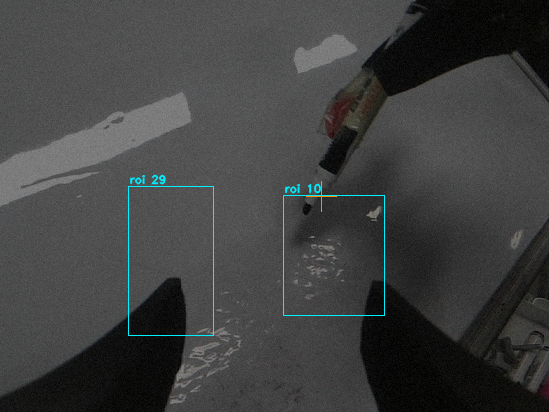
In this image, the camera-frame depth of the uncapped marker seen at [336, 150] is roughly 242 mm.
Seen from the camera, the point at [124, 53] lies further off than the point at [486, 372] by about 206 mm.
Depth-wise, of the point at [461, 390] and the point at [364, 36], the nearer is the point at [461, 390].
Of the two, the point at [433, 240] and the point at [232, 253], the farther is the point at [433, 240].
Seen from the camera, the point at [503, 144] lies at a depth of 448 mm.
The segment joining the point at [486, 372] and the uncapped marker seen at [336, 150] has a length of 176 mm.
